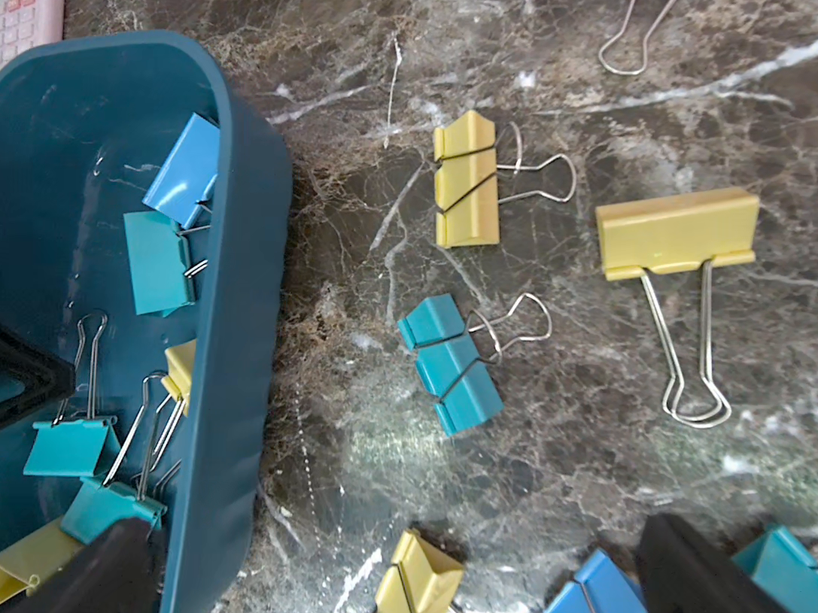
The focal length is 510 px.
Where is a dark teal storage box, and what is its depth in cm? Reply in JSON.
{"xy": [80, 116], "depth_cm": 27.3}
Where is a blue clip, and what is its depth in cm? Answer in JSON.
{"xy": [180, 191], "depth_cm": 25.9}
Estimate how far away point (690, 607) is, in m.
0.080
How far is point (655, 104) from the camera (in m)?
0.209
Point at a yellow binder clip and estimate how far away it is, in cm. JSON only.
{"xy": [688, 232], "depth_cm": 18.4}
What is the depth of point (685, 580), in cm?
8.1
